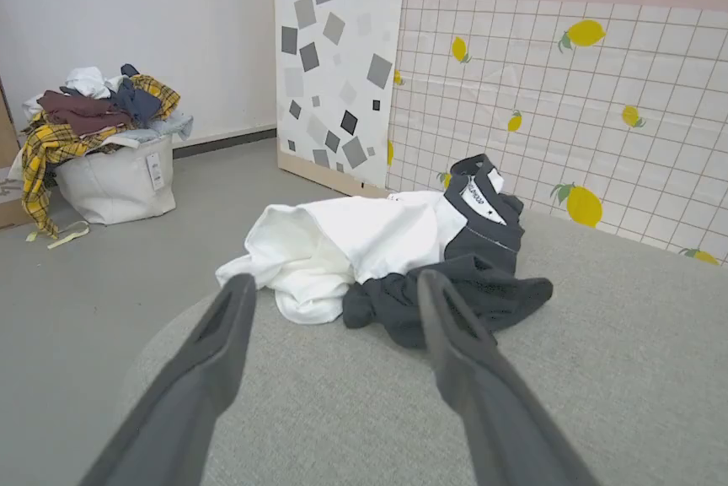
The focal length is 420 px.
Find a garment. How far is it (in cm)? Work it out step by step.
Position in the image: (88, 114)
Endpoints: (43, 109), (127, 123)
Apparent size = √((127 - 43)² + (123 - 109)²) = 85 px
True size ≈ 21.8 cm
Distance = focal length · true size / apparent size = 420 · 21.8 / 85 = 107.7 cm
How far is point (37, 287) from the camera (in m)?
0.992
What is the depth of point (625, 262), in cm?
41.1
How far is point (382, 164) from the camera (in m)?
1.293
